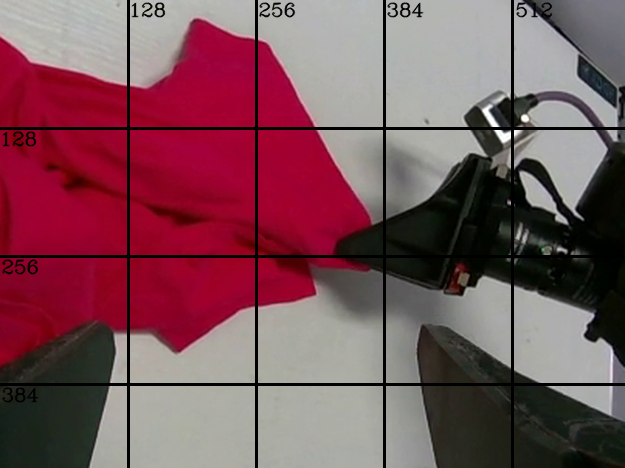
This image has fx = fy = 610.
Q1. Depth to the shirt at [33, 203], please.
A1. about 0.300 m

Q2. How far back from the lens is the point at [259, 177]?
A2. about 0.419 m

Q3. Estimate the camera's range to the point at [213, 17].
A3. about 0.460 m

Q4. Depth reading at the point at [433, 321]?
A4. about 0.576 m

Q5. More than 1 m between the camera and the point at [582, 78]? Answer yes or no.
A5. no

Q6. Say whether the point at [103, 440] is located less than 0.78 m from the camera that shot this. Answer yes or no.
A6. yes

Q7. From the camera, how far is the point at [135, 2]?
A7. about 0.421 m

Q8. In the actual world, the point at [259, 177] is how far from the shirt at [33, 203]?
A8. about 0.160 m

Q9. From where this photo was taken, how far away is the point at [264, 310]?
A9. about 0.454 m

